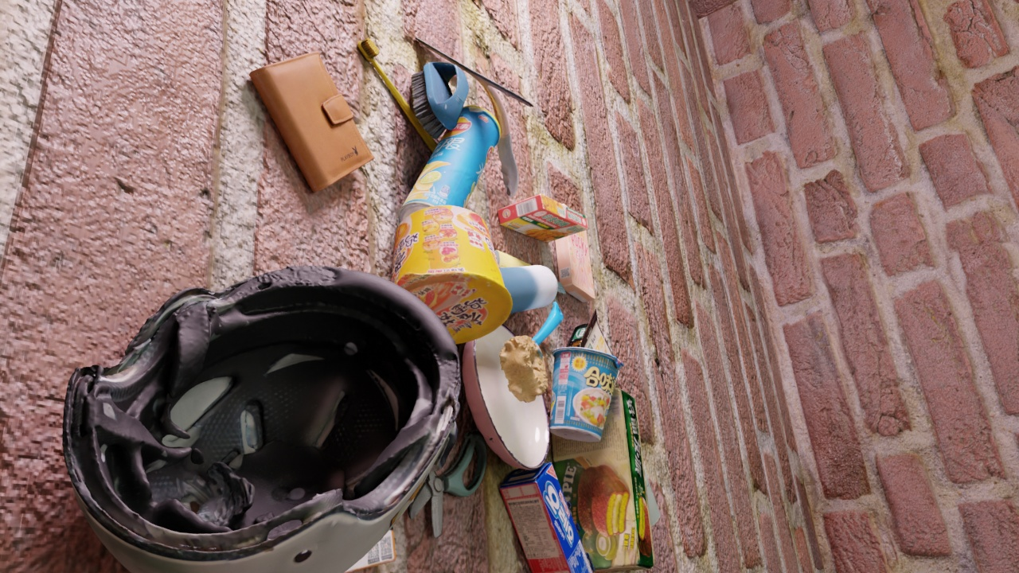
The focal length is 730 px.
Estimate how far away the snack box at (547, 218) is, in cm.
114.1
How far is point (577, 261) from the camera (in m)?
1.26
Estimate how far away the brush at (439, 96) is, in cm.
94.3
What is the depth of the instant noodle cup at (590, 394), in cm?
98.8
